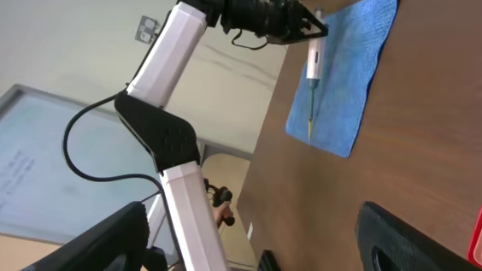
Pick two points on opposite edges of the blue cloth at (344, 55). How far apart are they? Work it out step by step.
Physical span ≈ 30.3 cm
Edge pixels: (315, 146), (362, 0)
Span in pixels = √((362 - 315)² + (146 - 0)²) = 153 px
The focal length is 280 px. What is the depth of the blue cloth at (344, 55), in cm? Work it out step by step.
Distance = focal length · physical span / span in pixels = 280 · 30.3 / 153 = 55.5 cm
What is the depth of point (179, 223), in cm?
39.7
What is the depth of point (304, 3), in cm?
89.7
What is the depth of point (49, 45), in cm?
145.6
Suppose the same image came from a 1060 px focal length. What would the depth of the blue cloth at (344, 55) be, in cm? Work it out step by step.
Distance = focal length · physical span / span in pixels = 1060 · 30.3 / 153 = 209.9 cm
